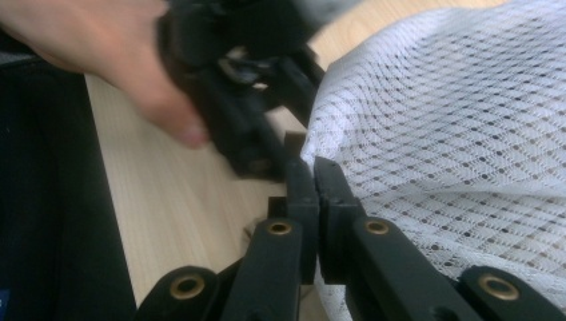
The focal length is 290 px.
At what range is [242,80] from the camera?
135 millimetres

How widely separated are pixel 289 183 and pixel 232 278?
0.116 ft

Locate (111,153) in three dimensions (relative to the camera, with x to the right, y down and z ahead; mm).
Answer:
(-136, -6, 229)

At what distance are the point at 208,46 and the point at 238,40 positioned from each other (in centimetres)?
1.3

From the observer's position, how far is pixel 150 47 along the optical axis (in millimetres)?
134

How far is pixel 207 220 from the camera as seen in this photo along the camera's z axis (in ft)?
0.705

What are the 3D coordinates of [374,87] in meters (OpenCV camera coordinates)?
(0.051, -0.040, 0.160)

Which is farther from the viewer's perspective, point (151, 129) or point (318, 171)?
point (151, 129)

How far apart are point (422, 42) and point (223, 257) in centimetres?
19.1

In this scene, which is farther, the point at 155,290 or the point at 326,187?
the point at 326,187

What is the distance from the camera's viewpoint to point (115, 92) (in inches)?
9.86

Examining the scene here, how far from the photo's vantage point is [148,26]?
0.438 feet

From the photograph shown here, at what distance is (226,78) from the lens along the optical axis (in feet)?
0.436

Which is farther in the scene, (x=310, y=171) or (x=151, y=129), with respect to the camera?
(x=151, y=129)

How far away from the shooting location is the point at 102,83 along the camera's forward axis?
254 mm

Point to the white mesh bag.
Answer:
(453, 134)

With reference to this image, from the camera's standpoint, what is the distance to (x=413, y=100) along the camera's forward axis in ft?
0.540

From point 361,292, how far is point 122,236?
0.194 metres
